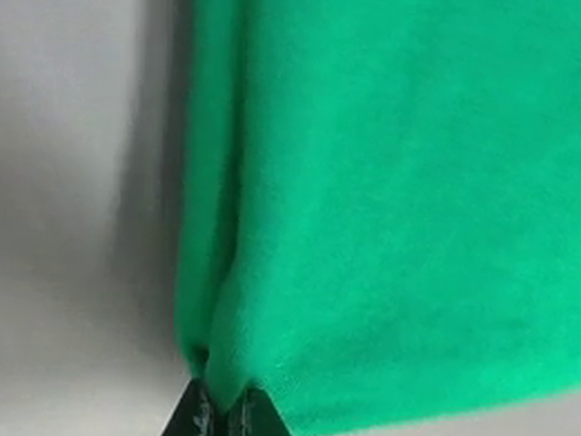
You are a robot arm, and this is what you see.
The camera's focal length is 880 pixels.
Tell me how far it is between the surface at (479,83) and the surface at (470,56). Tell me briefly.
Around 0.5 centimetres, point to point.
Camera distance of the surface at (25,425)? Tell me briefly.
14.6 centimetres from the camera.
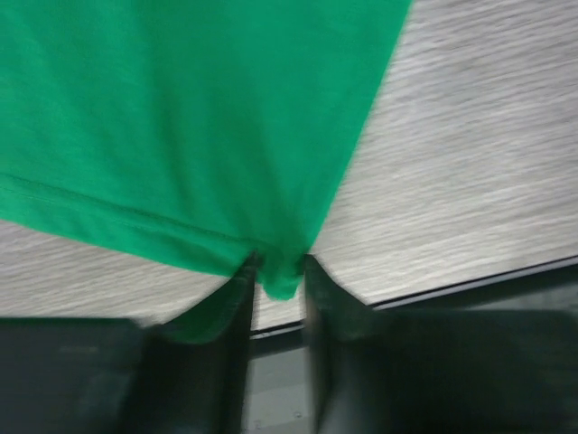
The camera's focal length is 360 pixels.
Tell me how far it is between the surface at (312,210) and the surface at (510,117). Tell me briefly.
Around 8.0 centimetres, point to point.
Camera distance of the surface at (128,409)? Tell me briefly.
3.6 centimetres from the camera.
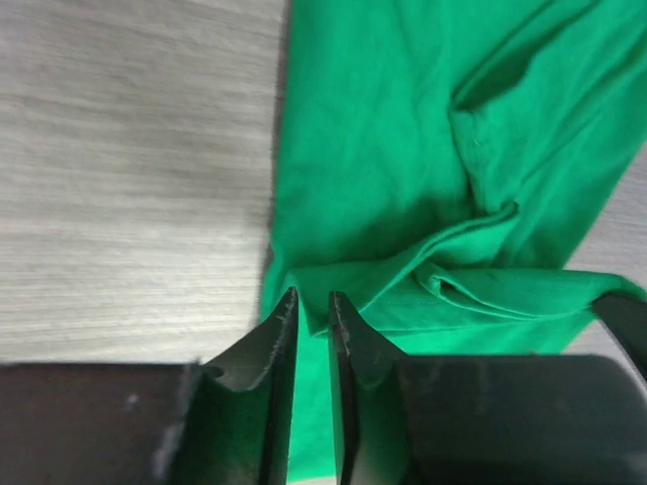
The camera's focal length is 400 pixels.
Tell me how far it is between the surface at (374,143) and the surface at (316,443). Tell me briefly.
Around 18.3 centimetres, point to point.
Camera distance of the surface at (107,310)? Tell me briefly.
17.4 centimetres from the camera.
